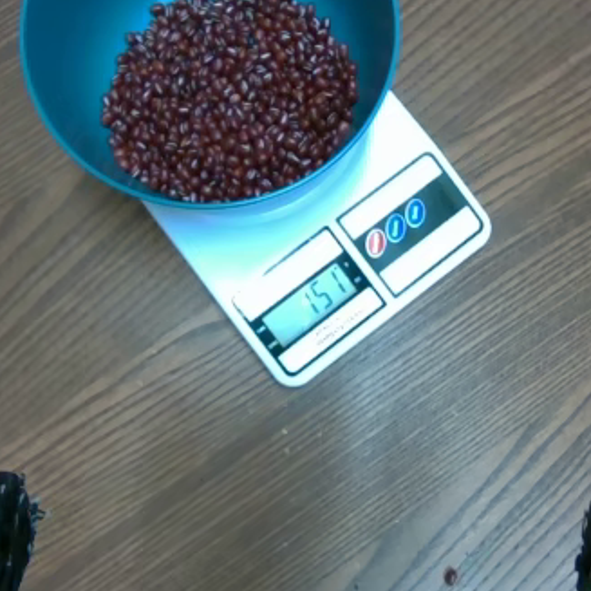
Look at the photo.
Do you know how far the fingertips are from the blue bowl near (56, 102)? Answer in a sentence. The blue bowl is located 24.3 cm from the end effector's fingertips.
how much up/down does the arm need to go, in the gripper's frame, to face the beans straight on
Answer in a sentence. To line the gripper up with the beans in its own frame, it must move 3.5 cm up.
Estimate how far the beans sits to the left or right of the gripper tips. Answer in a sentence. The lateral shift required before the jaws line up with the beans is 4.7 cm to the left.
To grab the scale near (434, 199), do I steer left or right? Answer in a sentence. The side of the gripper that the scale is on is the right.
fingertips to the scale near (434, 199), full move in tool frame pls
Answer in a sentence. The hand-frame displacement from the fingertips to the scale near (434, 199) is 6.6 cm to the right, 2.5 cm down and 25.7 cm forward.
